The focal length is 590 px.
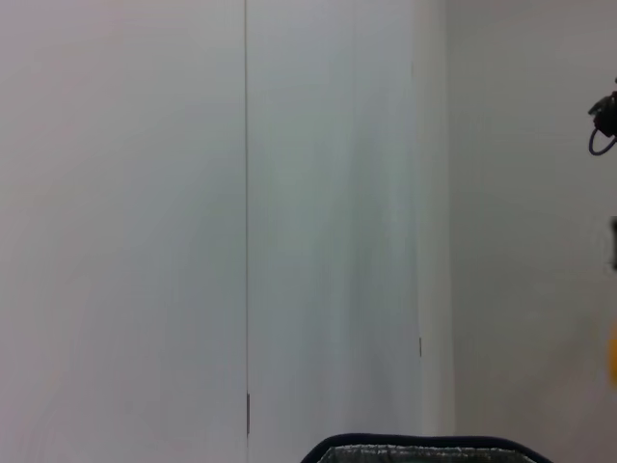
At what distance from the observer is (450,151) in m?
1.67

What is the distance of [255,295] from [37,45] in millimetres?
349

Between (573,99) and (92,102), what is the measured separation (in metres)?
1.39

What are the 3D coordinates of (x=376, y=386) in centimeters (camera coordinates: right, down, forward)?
(12.9, 26.4, 102.2)

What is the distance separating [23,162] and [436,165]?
123.0 cm

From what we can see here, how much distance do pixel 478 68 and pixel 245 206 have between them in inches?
47.94

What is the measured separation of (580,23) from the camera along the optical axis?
152.8 cm

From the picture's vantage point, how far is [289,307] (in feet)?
2.42

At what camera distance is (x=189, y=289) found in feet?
1.83

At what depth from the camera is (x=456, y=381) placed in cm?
160.7

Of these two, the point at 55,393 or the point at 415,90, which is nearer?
the point at 55,393

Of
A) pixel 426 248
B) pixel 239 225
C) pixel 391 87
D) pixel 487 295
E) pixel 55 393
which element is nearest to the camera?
pixel 55 393

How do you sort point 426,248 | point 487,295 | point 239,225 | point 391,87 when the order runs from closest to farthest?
1. point 239,225
2. point 391,87
3. point 426,248
4. point 487,295

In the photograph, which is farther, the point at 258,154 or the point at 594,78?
the point at 594,78

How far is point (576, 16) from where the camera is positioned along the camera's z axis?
5.035 ft

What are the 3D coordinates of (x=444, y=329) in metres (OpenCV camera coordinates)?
(0.367, 0.244, 1.514)

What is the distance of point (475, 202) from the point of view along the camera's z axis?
1623 millimetres

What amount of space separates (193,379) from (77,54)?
30.3 cm

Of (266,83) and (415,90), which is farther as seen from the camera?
(415,90)

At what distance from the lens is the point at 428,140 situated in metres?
1.44

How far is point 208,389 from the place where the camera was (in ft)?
1.90

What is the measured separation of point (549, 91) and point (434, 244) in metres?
0.52

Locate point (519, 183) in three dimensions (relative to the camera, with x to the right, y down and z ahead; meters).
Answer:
(0.576, -0.135, 1.571)
